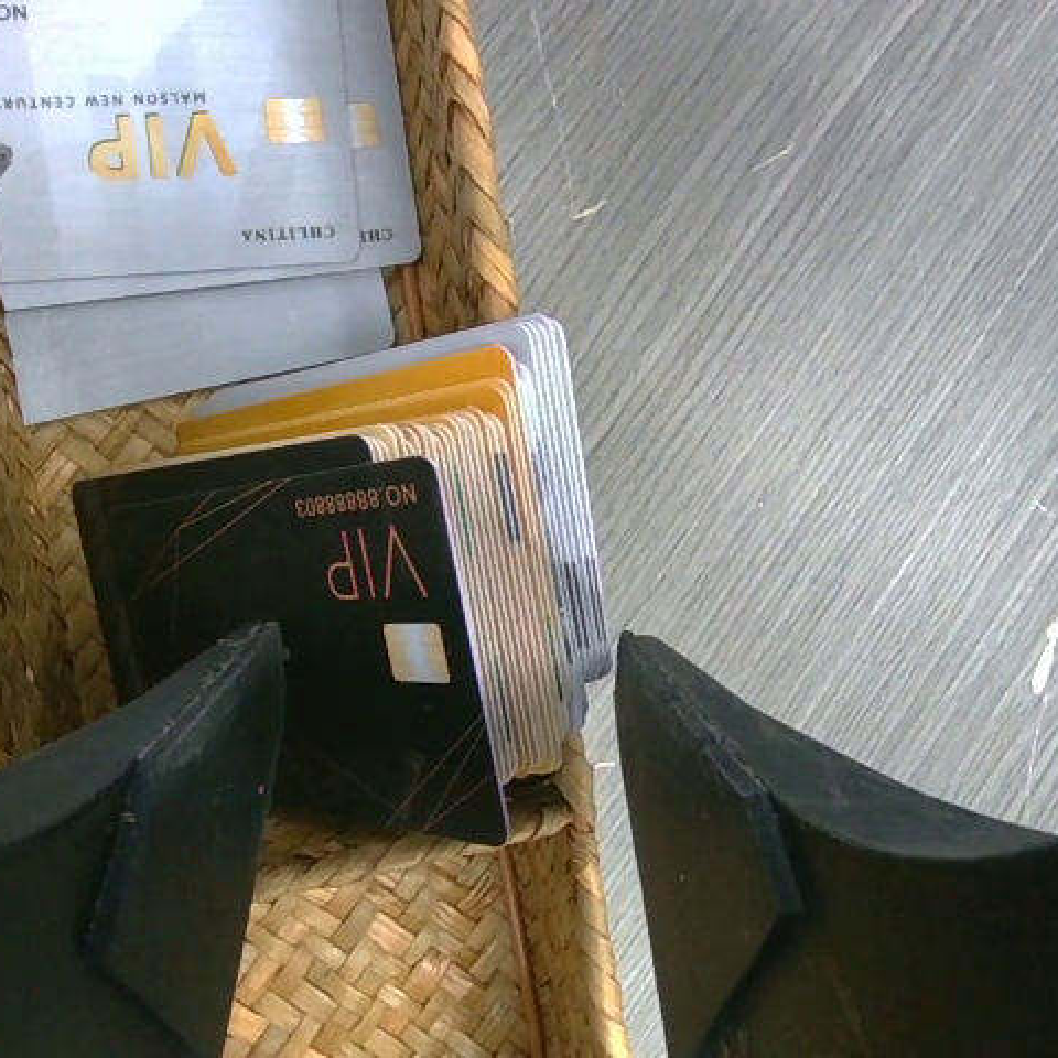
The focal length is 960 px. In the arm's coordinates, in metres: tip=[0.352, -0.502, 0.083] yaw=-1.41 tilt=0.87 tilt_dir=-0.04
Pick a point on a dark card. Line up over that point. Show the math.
Dark card: at (309, 552)
Where the gripper would land: (442, 648)
Gap right in the image ≈ -0.021 m
Gap up in the image ≈ 0.016 m
Image right, in the arm's axes = (cos(yaw), sin(yaw)) = (cos(-1.41), sin(-1.41)) = (0.160, -0.987)
Image up, in the arm's axes = (-sin(yaw), cos(yaw)) = (0.987, 0.160)
Move = gap right × image right + gap up × image up = -0.021 × (0.160, -0.987) + 0.016 × (0.987, 0.160) = (0.012, 0.023) m
Goal = tip + move = (0.352, -0.502) + (0.012, 0.023) = (0.364, -0.479) m
Length of the move = √(0.012² + 0.023²) = 0.026 m
Lined up before moving (within 0.02 m)? 0.026 ≥ 0.02, so no
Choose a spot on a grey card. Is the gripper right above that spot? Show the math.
Grey card: at (155, 111)
Where the gripper would land: (442, 648)
Gap right in the image ≈ -0.046 m
Gap up in the image ≈ 0.099 m
Image right, in the arm's axes = (cos(yaw), sin(yaw)) = (cos(-1.41), sin(-1.41)) = (0.160, -0.987)
Image up, in the arm's axes = (-sin(yaw), cos(yaw)) = (0.987, 0.160)
Move = gap right × image right + gap up × image up = -0.046 × (0.160, -0.987) + 0.099 × (0.987, 0.160) = (0.090, 0.061) m
Goal = tip + move = (0.352, -0.502) + (0.090, 0.061) = (0.442, -0.441) m
Length of the move = √(0.090² + 0.061²) = 0.109 m
Lined up (within 0.02 m)? 0.109 ≥ 0.02, so no
